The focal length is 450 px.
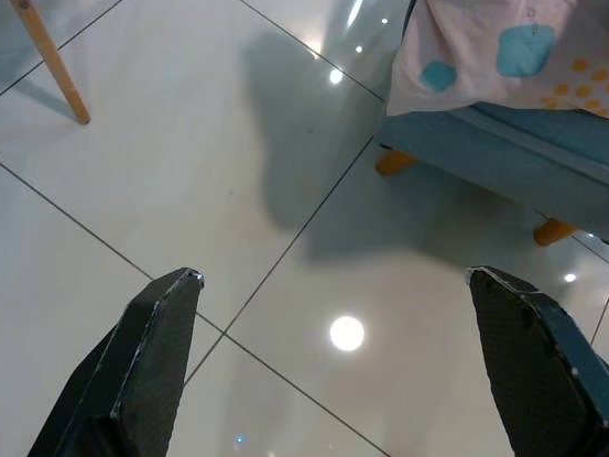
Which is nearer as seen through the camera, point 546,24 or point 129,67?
point 546,24

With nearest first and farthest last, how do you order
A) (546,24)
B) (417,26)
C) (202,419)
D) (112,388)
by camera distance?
(112,388) → (546,24) → (417,26) → (202,419)

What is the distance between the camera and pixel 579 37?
1.475 ft

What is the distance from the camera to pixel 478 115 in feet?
1.867

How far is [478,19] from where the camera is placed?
1.576ft

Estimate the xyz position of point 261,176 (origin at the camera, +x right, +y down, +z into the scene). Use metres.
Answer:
(-0.084, -0.105, 0.891)

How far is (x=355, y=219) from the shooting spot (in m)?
0.896

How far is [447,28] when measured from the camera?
1.657 feet

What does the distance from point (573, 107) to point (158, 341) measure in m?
0.558

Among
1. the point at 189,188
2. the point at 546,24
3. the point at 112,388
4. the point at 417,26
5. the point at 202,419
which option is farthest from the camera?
the point at 189,188

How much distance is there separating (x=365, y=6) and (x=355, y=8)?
2.7cm

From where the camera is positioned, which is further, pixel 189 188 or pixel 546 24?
pixel 189 188

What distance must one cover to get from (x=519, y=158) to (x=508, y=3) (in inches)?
8.79

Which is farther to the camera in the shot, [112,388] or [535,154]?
[535,154]

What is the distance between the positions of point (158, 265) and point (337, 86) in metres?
0.543

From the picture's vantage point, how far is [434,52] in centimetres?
51.7

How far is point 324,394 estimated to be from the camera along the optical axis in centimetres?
76.8

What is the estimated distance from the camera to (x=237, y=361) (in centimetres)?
76.3

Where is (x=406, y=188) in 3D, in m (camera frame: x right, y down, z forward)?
(0.216, -0.085, 0.938)

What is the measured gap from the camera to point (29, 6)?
2.249 feet

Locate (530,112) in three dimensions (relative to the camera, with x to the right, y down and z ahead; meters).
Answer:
(0.279, -0.143, 0.547)

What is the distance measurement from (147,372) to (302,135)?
0.886m

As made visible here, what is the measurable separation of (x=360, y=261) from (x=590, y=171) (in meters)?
0.418
